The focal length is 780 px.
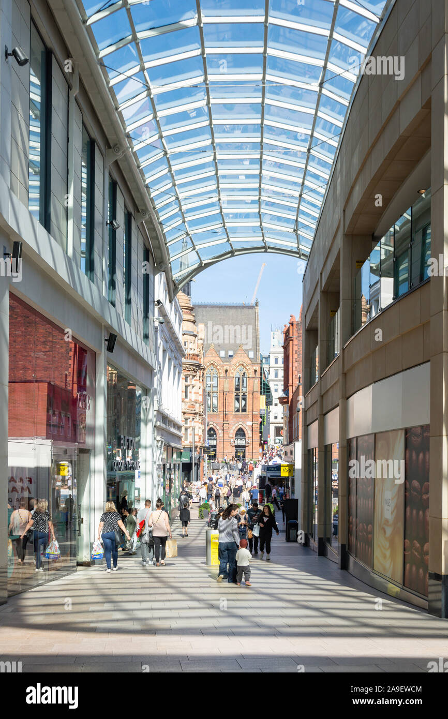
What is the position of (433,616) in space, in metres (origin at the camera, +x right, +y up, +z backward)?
(2.70, -3.31, -10.09)

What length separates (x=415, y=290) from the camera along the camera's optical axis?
11.8 meters

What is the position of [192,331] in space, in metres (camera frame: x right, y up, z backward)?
(-2.72, 2.41, -67.12)

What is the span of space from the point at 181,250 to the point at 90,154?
14.0m

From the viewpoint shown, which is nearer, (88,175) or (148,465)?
(88,175)

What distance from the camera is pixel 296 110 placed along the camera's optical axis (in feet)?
69.6

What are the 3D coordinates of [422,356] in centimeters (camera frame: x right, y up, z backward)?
(292, 5, -1152)

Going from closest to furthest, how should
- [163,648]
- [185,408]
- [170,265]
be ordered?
[163,648], [170,265], [185,408]

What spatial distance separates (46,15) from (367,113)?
631 cm

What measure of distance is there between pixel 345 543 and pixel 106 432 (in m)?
6.41

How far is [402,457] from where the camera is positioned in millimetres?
12602

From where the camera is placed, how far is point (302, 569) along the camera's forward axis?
17828mm

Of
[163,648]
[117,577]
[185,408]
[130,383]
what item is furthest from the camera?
[185,408]

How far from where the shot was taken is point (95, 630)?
9.21 metres

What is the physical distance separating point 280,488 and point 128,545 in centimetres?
4287

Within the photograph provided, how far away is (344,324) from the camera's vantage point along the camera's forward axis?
62.0 feet

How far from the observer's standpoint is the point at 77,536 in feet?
55.5

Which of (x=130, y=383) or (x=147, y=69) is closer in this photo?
(x=147, y=69)

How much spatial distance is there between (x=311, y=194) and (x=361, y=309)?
10.1 m

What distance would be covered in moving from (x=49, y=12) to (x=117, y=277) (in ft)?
30.4

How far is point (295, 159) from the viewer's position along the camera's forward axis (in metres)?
24.3

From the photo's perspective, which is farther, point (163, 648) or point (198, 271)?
point (198, 271)

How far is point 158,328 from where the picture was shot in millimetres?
32000
